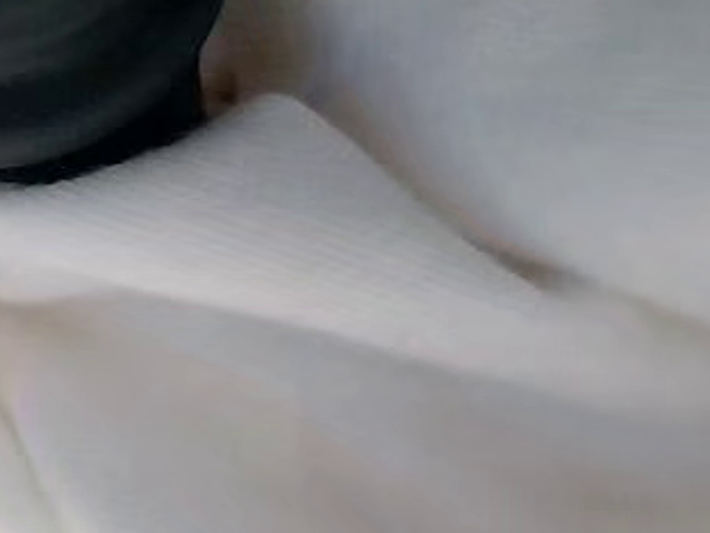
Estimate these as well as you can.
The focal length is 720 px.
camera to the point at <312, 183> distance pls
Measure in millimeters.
The depth is 66 millimetres.
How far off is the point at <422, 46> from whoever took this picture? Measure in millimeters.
Roughly 66 millimetres from the viewpoint.
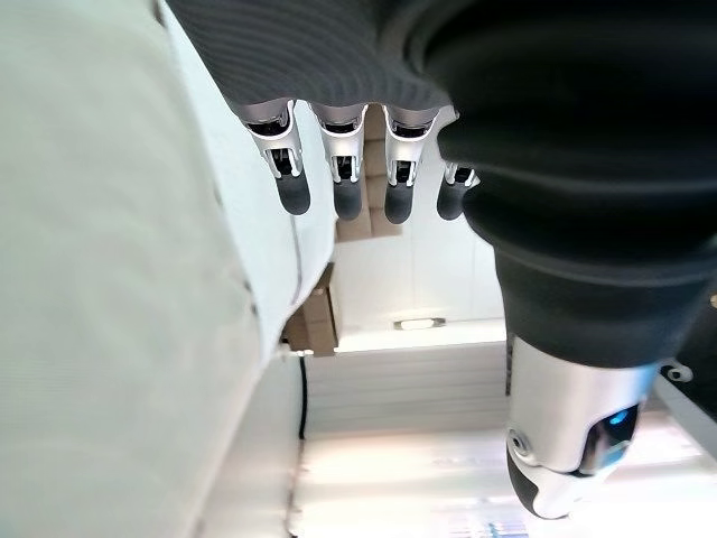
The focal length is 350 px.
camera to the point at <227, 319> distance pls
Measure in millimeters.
The depth is 515 millimetres.
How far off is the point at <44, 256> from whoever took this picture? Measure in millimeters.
Roughly 240 millimetres from the viewpoint.
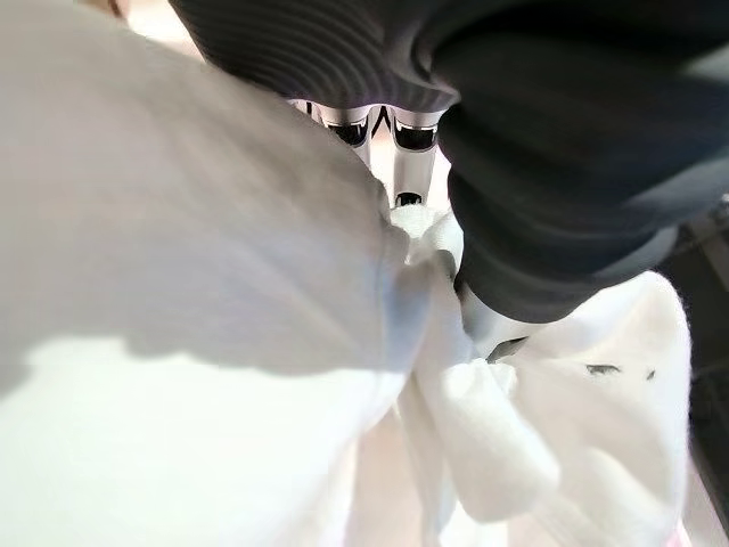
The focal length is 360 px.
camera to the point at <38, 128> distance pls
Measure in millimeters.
The depth is 98 millimetres.
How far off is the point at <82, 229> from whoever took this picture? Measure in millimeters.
Roughly 96 millimetres from the viewpoint.
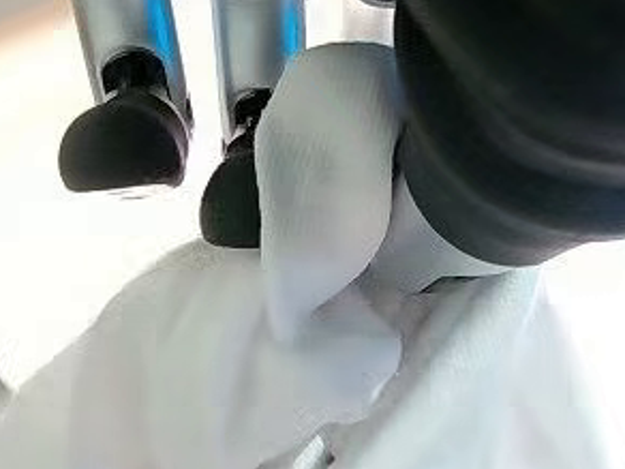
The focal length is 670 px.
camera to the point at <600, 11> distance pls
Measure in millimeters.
The depth is 46 millimetres.
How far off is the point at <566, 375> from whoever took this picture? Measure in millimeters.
Roughly 107 millimetres from the viewpoint.
